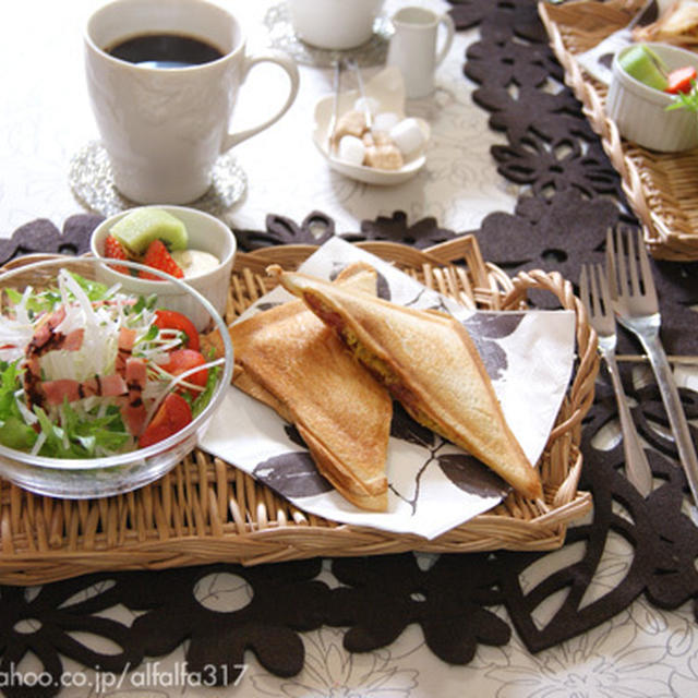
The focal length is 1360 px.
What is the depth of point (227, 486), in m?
0.586
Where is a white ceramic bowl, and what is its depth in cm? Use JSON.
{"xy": [202, 283], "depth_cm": 63.5}
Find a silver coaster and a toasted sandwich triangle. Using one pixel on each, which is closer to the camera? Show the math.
Silver coaster: pixel (113, 202), depth ≈ 74.3 cm
Toasted sandwich triangle: pixel (424, 372), depth ≈ 61.7 cm
Comparison: 61.7 < 74.3
Answer: toasted sandwich triangle
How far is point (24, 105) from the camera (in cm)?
81.6
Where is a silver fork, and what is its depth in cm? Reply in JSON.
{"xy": [608, 351], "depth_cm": 67.3}
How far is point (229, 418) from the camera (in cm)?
60.9
